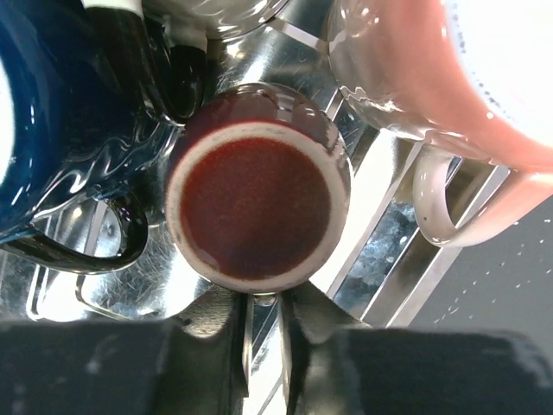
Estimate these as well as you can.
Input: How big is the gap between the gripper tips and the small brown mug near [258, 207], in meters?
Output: approximately 0.070 meters
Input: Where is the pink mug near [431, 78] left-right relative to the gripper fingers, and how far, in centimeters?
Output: 3.6 centimeters to the right
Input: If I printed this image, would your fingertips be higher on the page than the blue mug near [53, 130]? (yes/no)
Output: no
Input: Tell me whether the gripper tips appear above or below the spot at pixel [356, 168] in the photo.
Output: below
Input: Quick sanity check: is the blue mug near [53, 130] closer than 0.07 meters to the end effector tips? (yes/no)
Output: no
